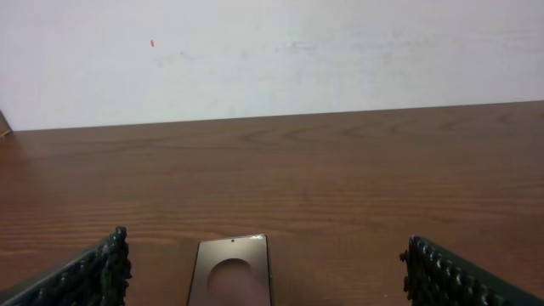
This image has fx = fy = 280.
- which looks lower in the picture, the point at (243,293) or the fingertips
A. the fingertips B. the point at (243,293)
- B.
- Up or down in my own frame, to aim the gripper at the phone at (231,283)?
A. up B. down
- B.
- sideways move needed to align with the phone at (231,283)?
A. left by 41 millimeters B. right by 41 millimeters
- A.
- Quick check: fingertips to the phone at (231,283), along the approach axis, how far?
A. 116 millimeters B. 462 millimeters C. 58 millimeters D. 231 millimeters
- A.
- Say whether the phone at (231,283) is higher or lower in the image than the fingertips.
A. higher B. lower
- B.
